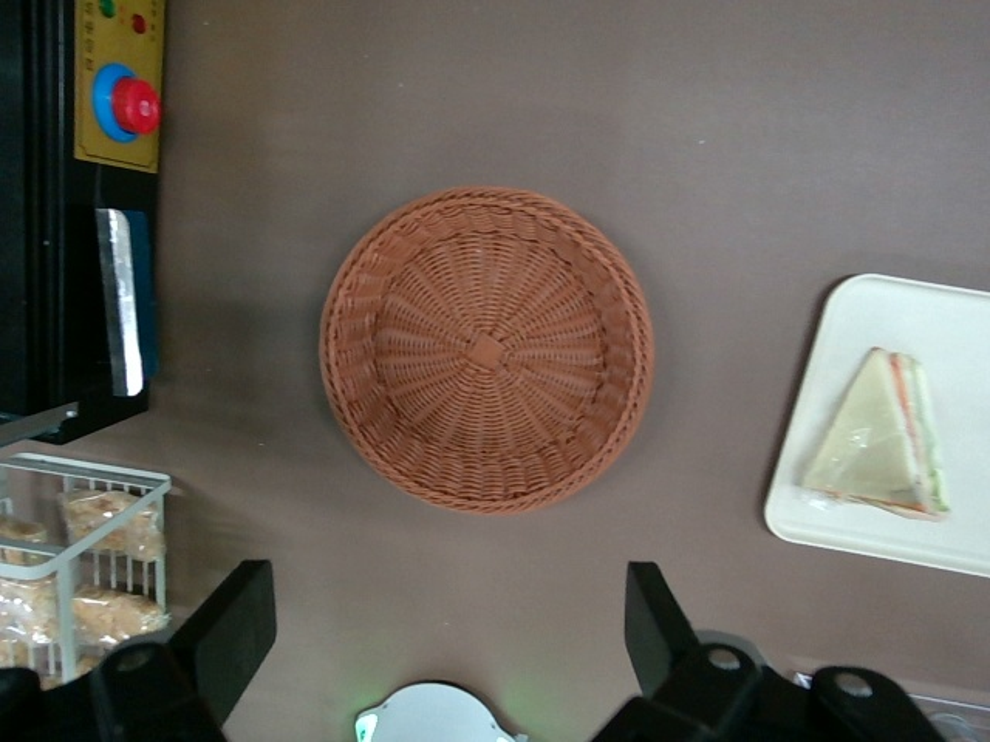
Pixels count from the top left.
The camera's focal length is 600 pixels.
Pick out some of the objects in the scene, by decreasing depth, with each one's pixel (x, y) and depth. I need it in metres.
white wire basket: [34, 487]; 0.668 m
plastic wrapped bread: [104, 616]; 0.649 m
plastic wrapped bread: [141, 538]; 0.624 m
round brown wicker basket: [484, 350]; 0.566 m
wrapped triangle sandwich: [879, 449]; 0.546 m
white rectangular tray: [945, 328]; 0.534 m
black machine: [81, 79]; 0.457 m

